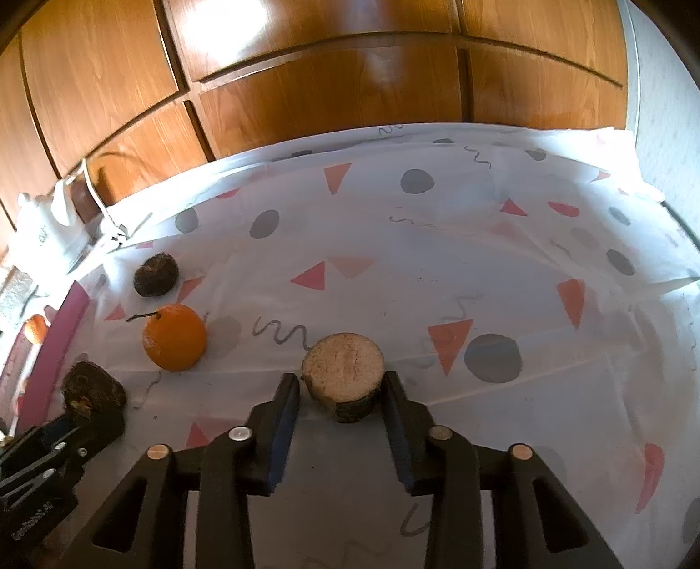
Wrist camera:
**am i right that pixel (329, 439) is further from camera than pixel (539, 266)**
no

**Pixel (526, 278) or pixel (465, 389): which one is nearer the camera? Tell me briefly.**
Pixel (465, 389) is nearer the lens.

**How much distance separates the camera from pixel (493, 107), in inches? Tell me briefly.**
Close to 12.3 inches.

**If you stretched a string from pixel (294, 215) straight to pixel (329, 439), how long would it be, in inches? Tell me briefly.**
Around 7.2 inches, point to point.

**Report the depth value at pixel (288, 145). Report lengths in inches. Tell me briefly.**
I'd estimate 13.6 inches.

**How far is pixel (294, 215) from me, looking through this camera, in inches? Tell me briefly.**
That's 9.1 inches.

